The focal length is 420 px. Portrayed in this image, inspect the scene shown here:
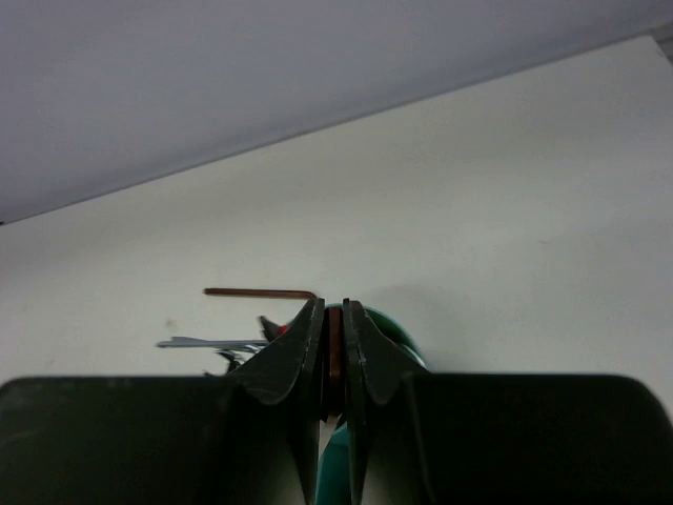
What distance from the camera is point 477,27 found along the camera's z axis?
49.0 centimetres

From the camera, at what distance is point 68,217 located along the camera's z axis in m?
0.705

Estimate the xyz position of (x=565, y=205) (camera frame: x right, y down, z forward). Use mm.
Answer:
(231, -45, 410)

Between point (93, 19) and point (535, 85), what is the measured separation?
522mm

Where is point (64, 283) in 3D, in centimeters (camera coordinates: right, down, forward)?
(-40.9, 5.0, 62.6)

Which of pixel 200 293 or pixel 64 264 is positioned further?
pixel 64 264

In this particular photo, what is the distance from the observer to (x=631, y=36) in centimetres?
49.4

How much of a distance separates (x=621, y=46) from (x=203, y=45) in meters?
0.493

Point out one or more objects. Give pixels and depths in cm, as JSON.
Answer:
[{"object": "tub", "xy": [403, 335], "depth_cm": 31.4}]

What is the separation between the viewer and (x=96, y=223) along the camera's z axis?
0.670m

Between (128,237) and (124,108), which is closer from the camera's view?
(124,108)

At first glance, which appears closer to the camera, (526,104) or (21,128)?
(526,104)

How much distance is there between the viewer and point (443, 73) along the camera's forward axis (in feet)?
1.777

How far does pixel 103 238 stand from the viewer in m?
0.644

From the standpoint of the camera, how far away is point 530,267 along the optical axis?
393mm

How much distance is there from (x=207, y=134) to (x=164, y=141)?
0.071 meters

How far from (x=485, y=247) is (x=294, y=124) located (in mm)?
337

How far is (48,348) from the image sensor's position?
570 millimetres
